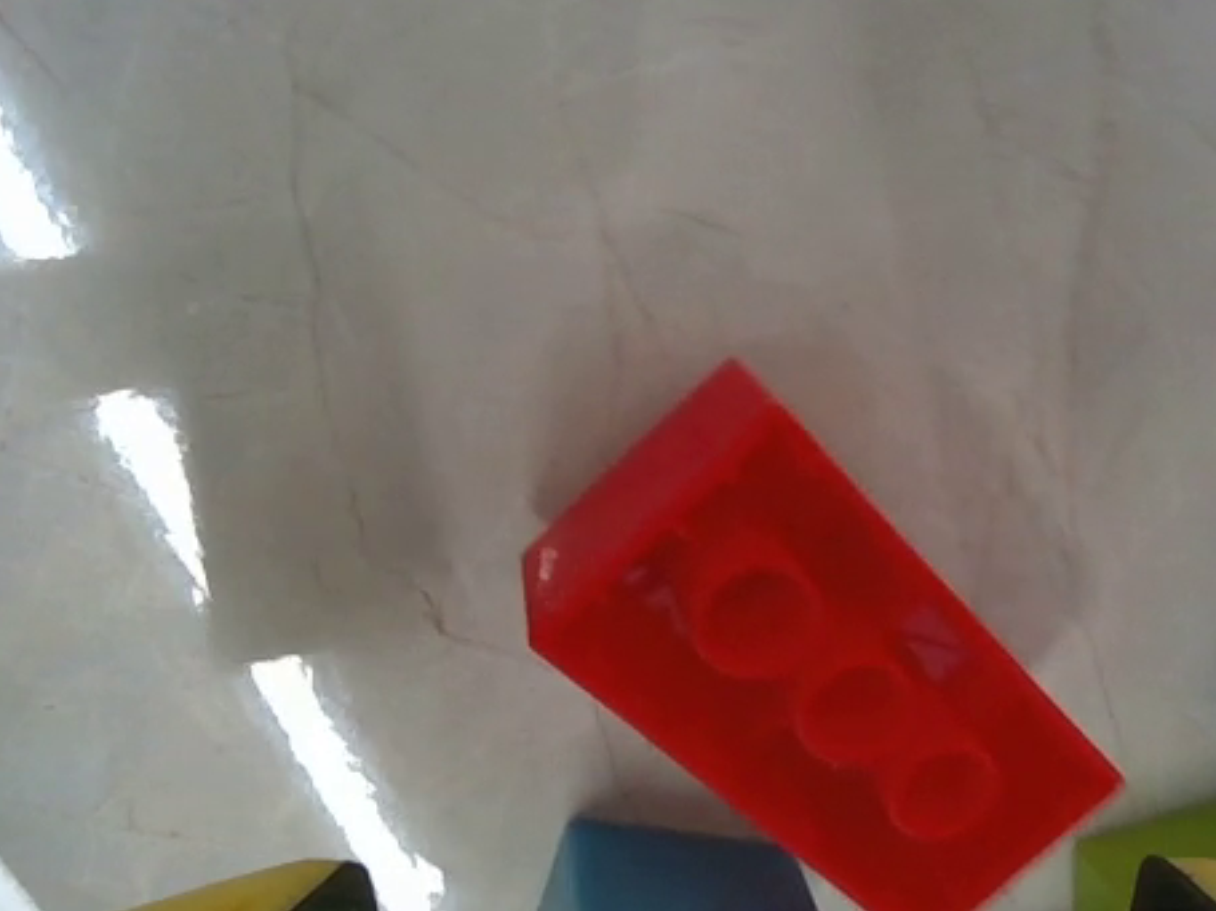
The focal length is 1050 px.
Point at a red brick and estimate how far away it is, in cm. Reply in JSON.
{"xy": [816, 677], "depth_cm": 10.6}
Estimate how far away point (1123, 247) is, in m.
0.119
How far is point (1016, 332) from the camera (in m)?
0.120
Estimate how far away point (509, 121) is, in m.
0.099
